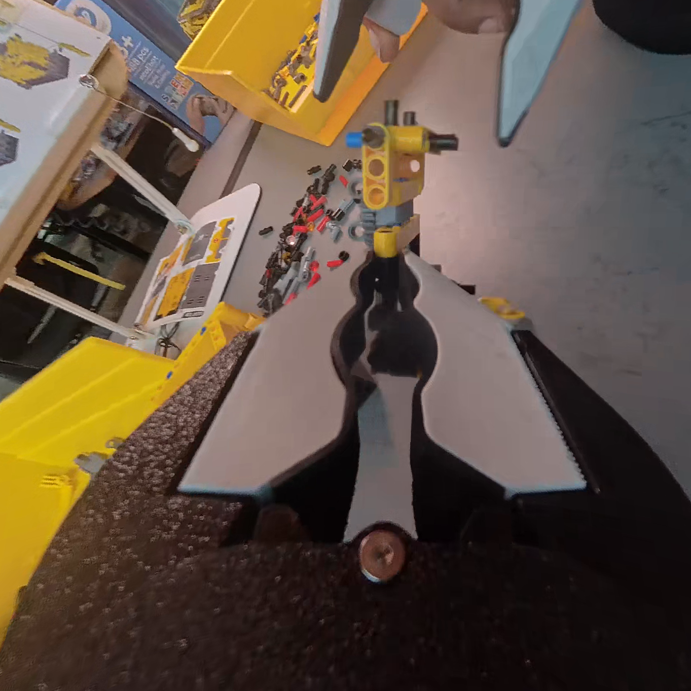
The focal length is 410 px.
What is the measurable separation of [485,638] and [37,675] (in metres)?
0.049

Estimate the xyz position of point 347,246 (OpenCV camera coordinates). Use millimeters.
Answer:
(4, -77, 300)

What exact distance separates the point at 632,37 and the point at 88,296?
2.335m

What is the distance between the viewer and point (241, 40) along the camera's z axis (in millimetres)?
510

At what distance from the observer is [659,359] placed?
13.9cm

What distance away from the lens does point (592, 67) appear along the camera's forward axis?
197 millimetres

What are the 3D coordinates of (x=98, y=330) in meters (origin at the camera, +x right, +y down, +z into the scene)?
(-1.221, -0.109, 2.236)

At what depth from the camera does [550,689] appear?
0.145 ft

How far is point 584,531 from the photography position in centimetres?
5.8

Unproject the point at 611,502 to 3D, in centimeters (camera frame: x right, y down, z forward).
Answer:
(4.1, 2.3, 6.1)

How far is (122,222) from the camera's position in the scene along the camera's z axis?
209.1cm

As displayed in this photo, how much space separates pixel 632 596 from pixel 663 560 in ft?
0.035

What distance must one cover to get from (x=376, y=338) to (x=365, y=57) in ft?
1.005

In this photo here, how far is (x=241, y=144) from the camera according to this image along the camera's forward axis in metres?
0.550

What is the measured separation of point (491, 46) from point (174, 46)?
19.24 inches

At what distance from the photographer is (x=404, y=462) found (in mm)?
204

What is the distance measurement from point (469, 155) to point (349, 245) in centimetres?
10.6

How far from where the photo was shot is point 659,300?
0.144 metres
